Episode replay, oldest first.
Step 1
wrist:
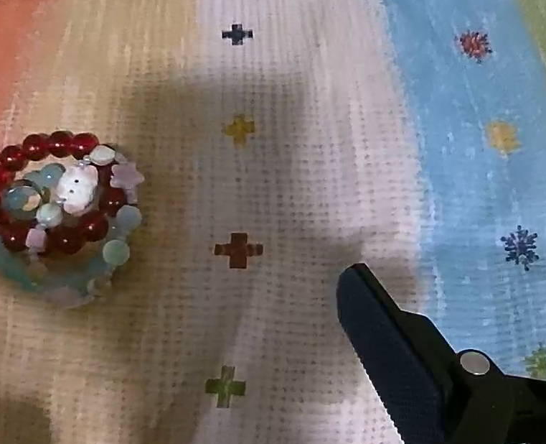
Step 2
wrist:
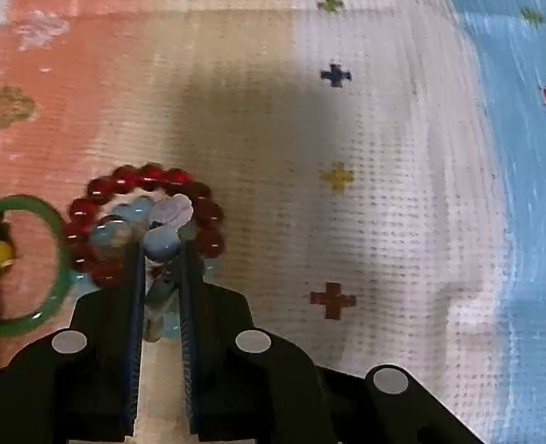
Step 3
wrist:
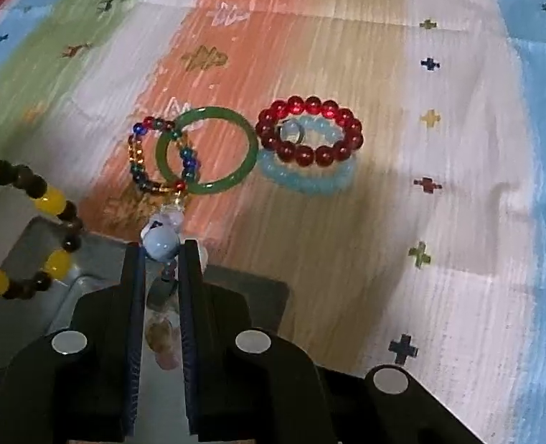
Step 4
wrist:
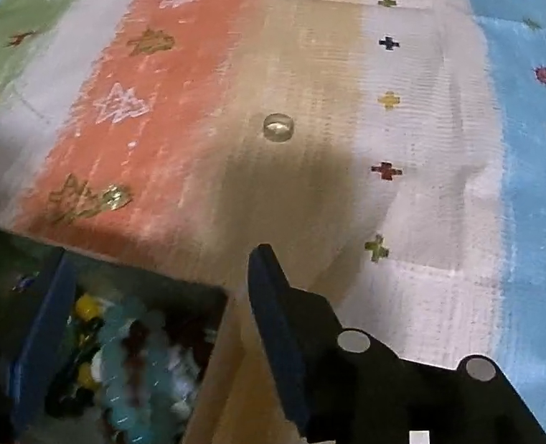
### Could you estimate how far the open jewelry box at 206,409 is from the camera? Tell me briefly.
That's 16.4cm.

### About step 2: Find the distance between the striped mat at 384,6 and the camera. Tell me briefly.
24.1cm.

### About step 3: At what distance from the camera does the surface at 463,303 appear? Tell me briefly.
Roughly 23.6cm from the viewpoint.

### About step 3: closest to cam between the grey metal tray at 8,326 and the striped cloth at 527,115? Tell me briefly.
Pretty sure it's the grey metal tray.

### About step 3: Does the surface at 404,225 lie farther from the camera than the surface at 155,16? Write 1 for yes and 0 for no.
0

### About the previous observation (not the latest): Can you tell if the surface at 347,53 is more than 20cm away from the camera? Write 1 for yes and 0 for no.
1

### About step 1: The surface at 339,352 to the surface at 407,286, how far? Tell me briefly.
Approximately 3.9cm.

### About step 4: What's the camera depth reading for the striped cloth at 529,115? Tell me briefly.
That's 28.6cm.

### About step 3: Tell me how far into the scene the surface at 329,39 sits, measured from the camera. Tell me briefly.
Roughly 36.1cm.

